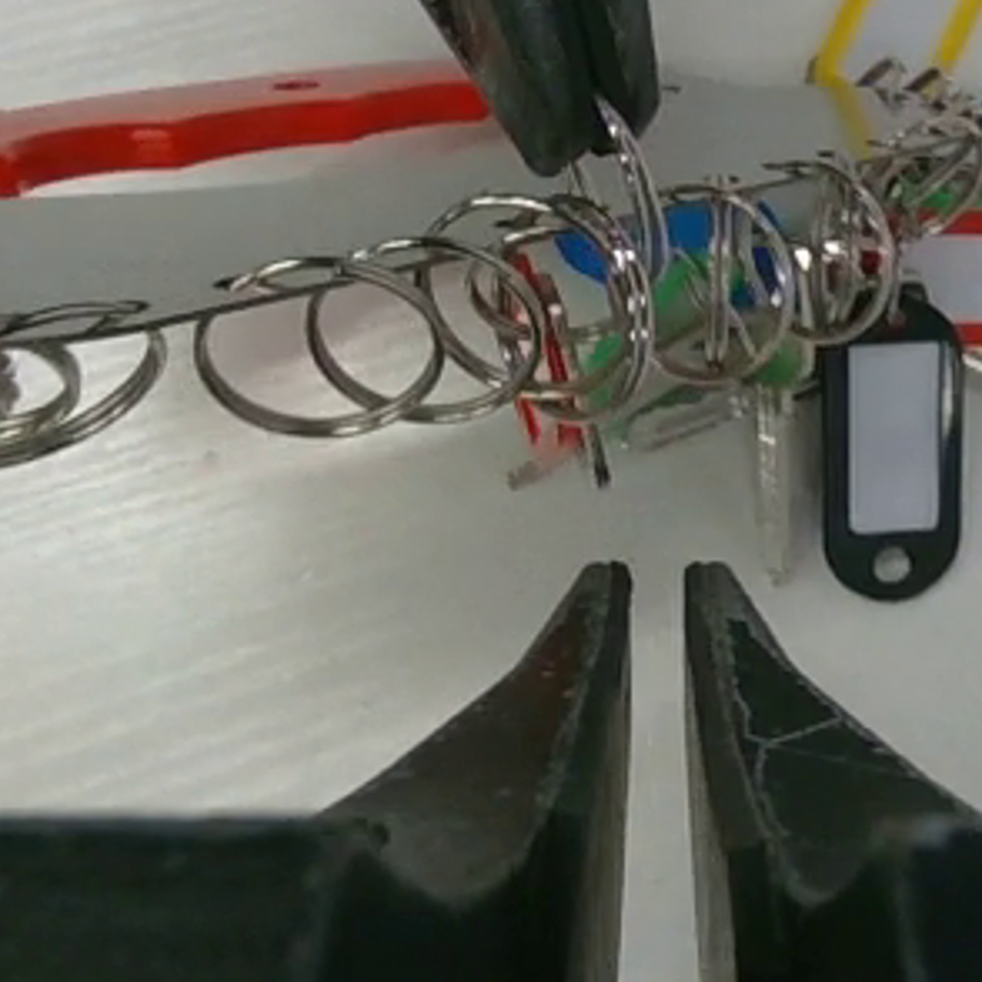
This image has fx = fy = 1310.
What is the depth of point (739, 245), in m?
0.151
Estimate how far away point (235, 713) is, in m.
0.198
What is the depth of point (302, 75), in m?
0.213
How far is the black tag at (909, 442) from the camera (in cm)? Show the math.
Real size: about 2.1 cm
Edges: (826, 442), (960, 442)
Size in the image = 960 - 826 = 134 px
Distance from the camera = focal length * real size / size in the image = 1310 * 2.1 / 134 = 20.5 cm
